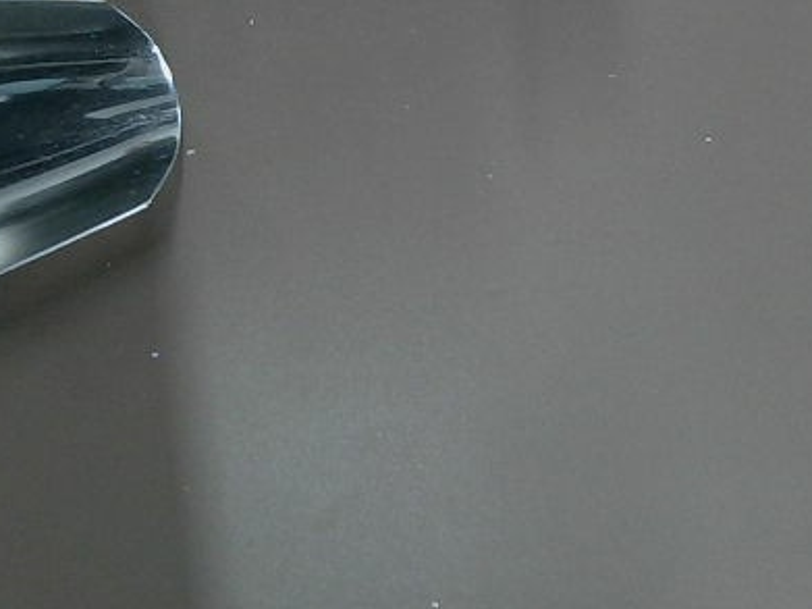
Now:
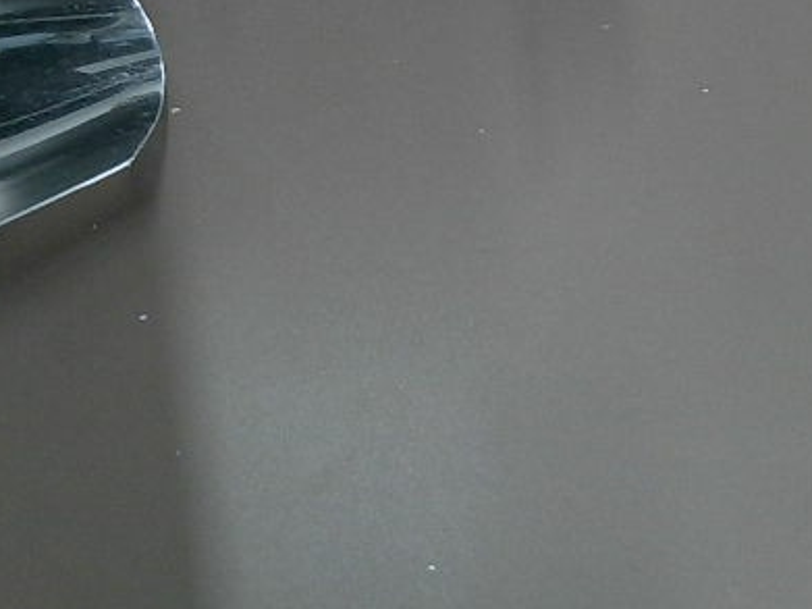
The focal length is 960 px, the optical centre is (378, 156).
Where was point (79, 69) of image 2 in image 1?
[97, 113]
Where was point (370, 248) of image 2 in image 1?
[379, 289]
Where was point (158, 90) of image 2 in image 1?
[175, 134]
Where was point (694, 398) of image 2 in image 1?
[694, 439]
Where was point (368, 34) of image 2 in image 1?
[380, 80]
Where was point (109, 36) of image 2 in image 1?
[126, 80]
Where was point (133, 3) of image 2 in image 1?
[153, 48]
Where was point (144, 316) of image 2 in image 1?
[155, 354]
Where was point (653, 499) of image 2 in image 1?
[652, 539]
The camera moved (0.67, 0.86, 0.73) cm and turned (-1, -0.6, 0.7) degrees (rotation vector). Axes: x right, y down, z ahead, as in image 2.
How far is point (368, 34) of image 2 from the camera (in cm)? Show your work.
Match in image 1: (380, 80)
Lens distortion: small
With the camera's turn undone = (380, 80) rotated by (1, 0.6, -0.7) degrees = (389, 63)
Disparity in y = 63 − 34 = 29 px
Pixels from centre = 63 − 156 = -93 px
Depth = (focal length × move down − pixels from centre × move ahead) / disparity = (960 × 0.86 − (-93) × 0.73) / 29 = (825.6 − (-67.89)) / 29 = 893.49 / 29 = 30.8 cm
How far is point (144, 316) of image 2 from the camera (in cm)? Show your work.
Match in image 1: (155, 354)
Lens distortion: small
With the camera's turn undone = (155, 354) rotated by (1, 0.6, -0.7) degrees = (169, 339)
Disparity in x = 169 − 144 = 25 px
Pixels from centre = 169 − 378 = -209 px
Depth = (focal length × move right − pixels from centre × move ahead) / disparity = (960 × 0.67 − (-209) × 0.73) / 25 = (643.2 − (-152.57)) / 25 = 795.77 / 25 = 31.8 cm
